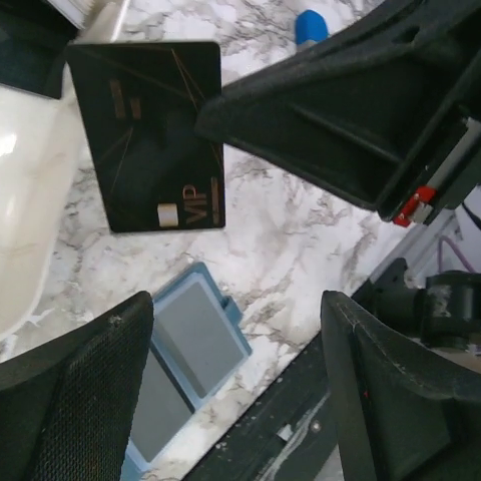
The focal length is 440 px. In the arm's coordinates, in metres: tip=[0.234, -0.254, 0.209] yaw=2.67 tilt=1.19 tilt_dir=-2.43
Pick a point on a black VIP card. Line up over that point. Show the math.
Black VIP card: at (145, 84)
Where the gripper would land: (39, 308)
Gap right in the picture ≈ -0.027 m, ignoring height (the point only appears right of the landing spot because of the viewpoint)
Gap up in the picture ≈ 0.077 m
Picture right, in the arm's axes = (cos(yaw), sin(yaw)) = (cos(2.67), sin(2.67)) = (-0.891, 0.454)
Picture up, in the arm's axes = (-sin(yaw), cos(yaw)) = (-0.454, -0.891)
Move = gap right · picture right + gap up · picture up = -0.027 · (-0.891, 0.454) + 0.077 · (-0.454, -0.891) = (-0.011, -0.081) m
Goal = tip + move = (0.234, -0.254) + (-0.011, -0.081) = (0.223, -0.335) m
Distance to move = √((-0.011)² + (-0.081)²) = 0.082 m
Lined up before moving (within 0.02 m)? 0.082 ≥ 0.02, so no
